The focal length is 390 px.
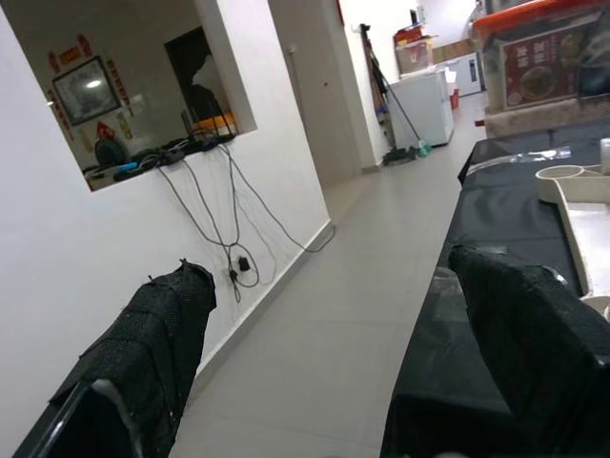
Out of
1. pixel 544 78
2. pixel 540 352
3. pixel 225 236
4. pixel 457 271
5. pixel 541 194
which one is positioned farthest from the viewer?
pixel 225 236

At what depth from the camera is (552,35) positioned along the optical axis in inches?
40.45

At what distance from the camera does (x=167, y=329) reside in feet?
0.244

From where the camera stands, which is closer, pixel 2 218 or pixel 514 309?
pixel 514 309

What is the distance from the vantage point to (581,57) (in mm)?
1011

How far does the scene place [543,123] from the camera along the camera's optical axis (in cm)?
107.1

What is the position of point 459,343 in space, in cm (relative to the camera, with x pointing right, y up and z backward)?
(11.9, -9.0, -30.2)

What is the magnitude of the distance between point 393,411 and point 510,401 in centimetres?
21.7

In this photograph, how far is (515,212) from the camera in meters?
0.496

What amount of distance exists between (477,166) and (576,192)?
0.284 metres

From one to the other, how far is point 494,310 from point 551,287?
1.4cm

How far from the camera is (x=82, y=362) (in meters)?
0.063

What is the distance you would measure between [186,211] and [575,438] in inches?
57.66

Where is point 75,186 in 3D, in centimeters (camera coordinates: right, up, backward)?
(-65.8, 12.0, -109.2)

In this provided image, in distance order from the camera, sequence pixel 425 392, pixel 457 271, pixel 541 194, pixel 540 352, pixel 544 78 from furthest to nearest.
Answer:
pixel 544 78 > pixel 541 194 > pixel 425 392 > pixel 457 271 > pixel 540 352

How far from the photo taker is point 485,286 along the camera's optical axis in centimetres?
8.8

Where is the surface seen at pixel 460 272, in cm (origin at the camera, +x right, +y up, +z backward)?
(4.0, -1.2, -10.2)

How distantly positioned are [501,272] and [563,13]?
49.22 inches

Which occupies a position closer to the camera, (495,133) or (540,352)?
(540,352)

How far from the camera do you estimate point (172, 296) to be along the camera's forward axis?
0.268 feet

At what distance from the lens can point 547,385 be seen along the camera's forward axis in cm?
6.7

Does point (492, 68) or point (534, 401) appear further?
point (492, 68)
